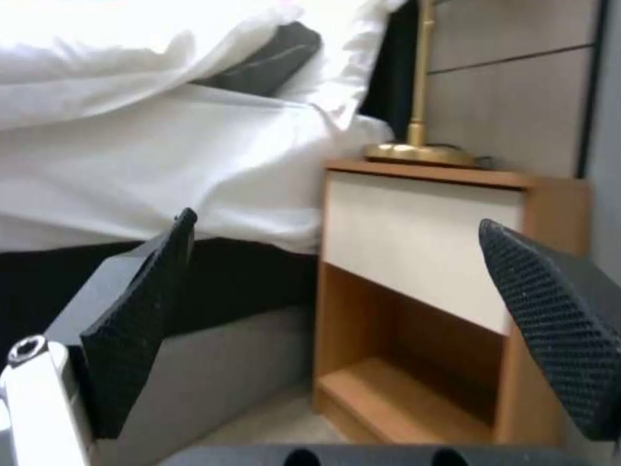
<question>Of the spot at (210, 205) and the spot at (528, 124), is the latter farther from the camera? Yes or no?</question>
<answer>Yes.</answer>
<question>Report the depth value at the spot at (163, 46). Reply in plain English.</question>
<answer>About 50.4 cm.</answer>
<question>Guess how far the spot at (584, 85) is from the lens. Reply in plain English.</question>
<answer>It's roughly 60.0 cm from the lens.</answer>
